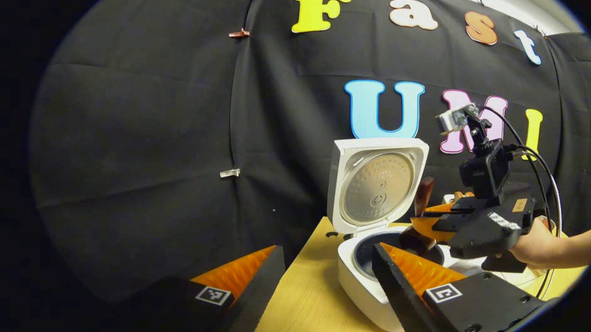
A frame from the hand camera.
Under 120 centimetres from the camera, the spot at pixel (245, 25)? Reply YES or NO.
YES

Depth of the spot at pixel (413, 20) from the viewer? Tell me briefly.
It's roughly 55.5 centimetres from the lens.

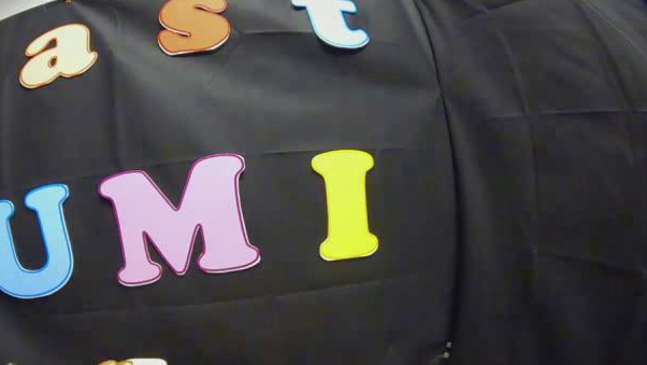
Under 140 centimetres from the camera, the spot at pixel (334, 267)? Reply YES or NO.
YES

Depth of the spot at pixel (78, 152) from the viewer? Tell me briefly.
It's roughly 69.7 centimetres from the lens.

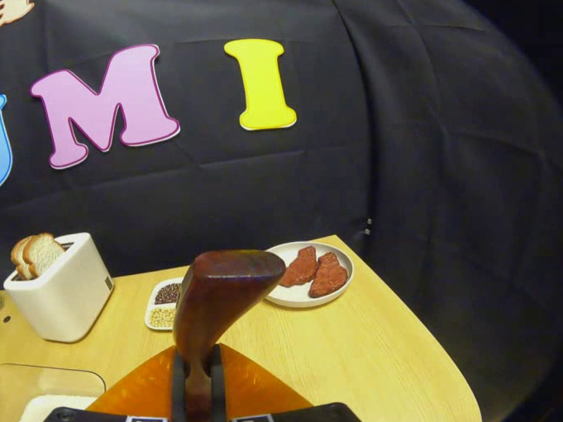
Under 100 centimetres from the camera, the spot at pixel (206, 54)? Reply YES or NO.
YES

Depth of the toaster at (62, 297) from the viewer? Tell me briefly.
It's roughly 29.9 centimetres from the lens.

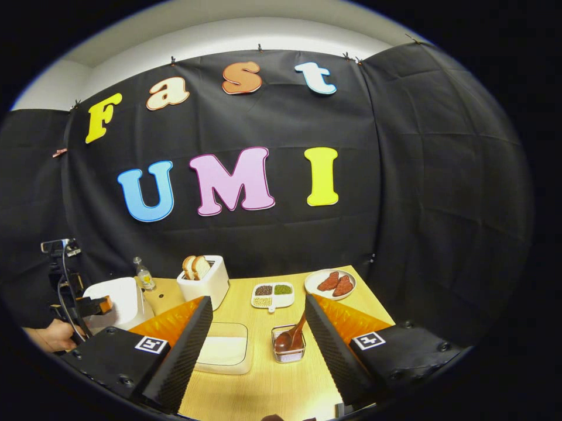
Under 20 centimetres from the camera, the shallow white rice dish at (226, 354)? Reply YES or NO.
NO

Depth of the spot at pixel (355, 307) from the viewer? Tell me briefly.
It's roughly 50.0 centimetres from the lens.

